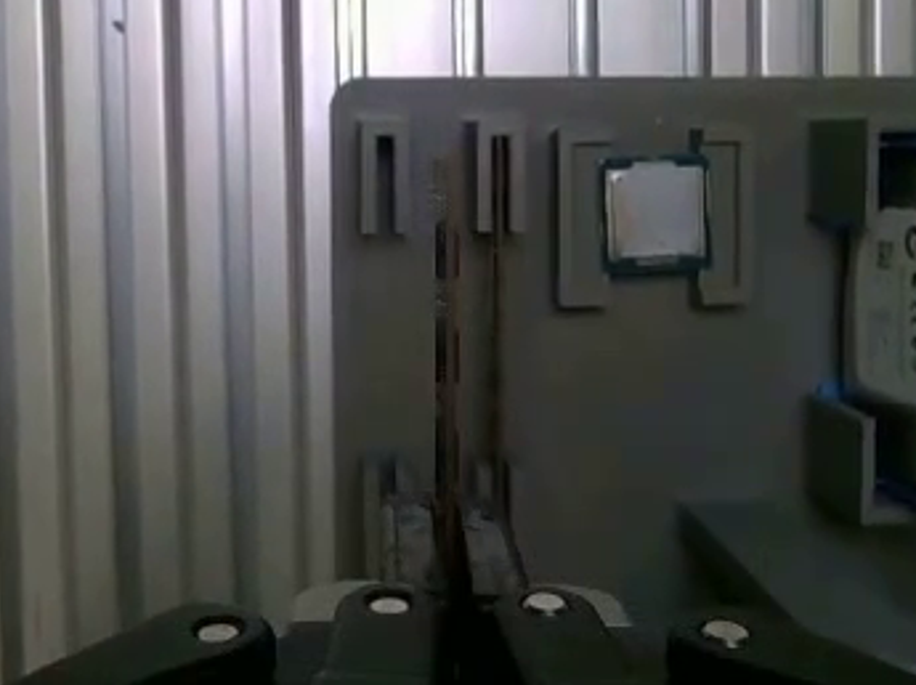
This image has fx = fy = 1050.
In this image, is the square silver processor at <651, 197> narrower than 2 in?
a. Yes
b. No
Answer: a
